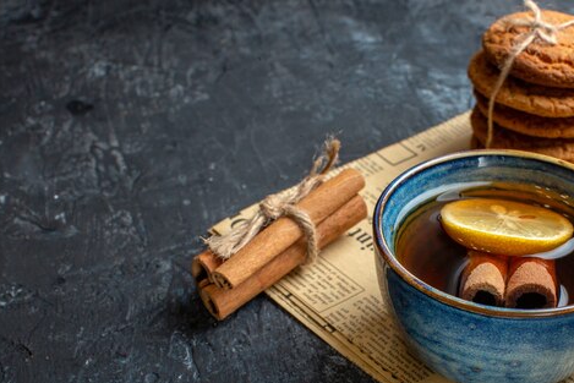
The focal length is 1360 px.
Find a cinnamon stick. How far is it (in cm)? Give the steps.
Location: (282, 262)
Edges: (209, 311), (365, 206)
Apparent size = √((365 − 209)² + (311 − 206)²) = 188 px
Actual size ≈ 8.2 cm
Depth = focal length × actual size / apparent size = 1360 × 8.2 / 188 = 59.3 cm
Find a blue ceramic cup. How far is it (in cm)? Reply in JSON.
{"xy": [520, 330], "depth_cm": 49.8}
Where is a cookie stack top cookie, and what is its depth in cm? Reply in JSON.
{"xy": [558, 58], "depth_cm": 62.0}
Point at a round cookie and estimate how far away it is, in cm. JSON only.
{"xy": [541, 94], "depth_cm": 62.6}
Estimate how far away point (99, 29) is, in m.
0.794
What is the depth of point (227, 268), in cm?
57.2
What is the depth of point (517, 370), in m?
0.513
